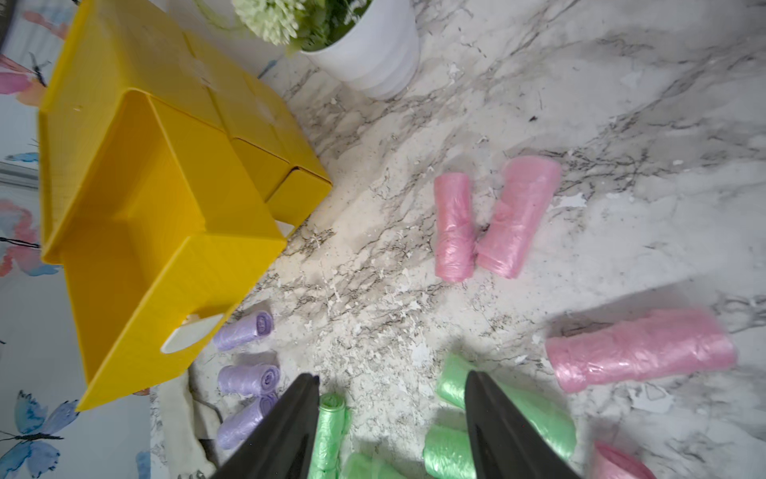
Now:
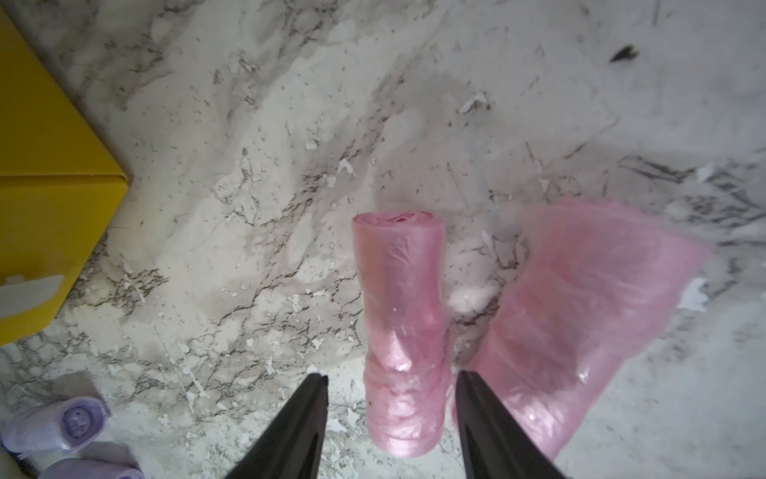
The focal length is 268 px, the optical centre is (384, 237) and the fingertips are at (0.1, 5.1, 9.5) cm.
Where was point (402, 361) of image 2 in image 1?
[452, 226]
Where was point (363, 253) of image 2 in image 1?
[438, 187]
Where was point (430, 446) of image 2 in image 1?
[465, 275]
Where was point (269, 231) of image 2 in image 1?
[393, 201]
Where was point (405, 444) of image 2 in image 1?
[452, 267]
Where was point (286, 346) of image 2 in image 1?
[392, 259]
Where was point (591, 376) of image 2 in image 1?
[526, 216]
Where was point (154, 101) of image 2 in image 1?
[351, 154]
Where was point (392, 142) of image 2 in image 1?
[450, 157]
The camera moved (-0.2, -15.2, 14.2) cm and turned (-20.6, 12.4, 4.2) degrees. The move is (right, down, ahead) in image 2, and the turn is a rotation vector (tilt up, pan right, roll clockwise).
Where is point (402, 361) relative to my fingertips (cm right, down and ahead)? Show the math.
In image 1: (452, 226)
Lens distortion: small
Corrected for the turn = (452, 226) rotated by (20.6, -12.4, -4.2) degrees = (390, 122)
Parallax in y = 122 − 361 = -239 px
Pixels from centre = 122 − 237 = -115 px
Depth = (focal length × move down − pixels from centre × move ahead) / parallax = (268 × (-15.2) − (-115) × 14.2) / (-239) = (-4073.6 − (-1633)) / (-239) = -2440.6 / (-239) = 10.2 cm
Right of the camera ≈ 0.7 cm
Down from the camera ≈ 4.4 cm
From the fingertips = (right, down, depth) − fingertips = (0.7, 4.4, 10.2) − (0.1, 5.1, 9.5) = (0.6, -0.7, 0.7) cm
Between the fingers? maybe
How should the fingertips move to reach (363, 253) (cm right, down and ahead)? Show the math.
In image 1: (438, 187)
Lens distortion: small
Corrected for the turn = (438, 187) rotated by (20.6, -12.4, -4.2) degrees = (374, 75)
Parallax in y = 75 − 253 = -178 px
Pixels from centre = 75 − 237 = -162 px
Depth = (focal length × move down − pixels from centre × move ahead) / parallax = (268 × (-15.2) − (-162) × 14.2) / (-178) = (-4073.6 − (-2300.4)) / (-178) = -1773.2 / (-178) = 10.0 cm
Right of the camera = (x − centre x) × depth / focal length = (363 − 384) × 10.0 / 268 = -0.8 cm
Down from the camera = (y − centre y) × depth / focal length = (253 − 237) × 10.0 / 268 = 0.6 cm
From the fingertips = (right, down, depth) − fingertips = (-0.8, 0.6, 10.0) − (0.1, 5.1, 9.5) = (-0.9, -4.5, 0.5) cm
Between the fingers? no
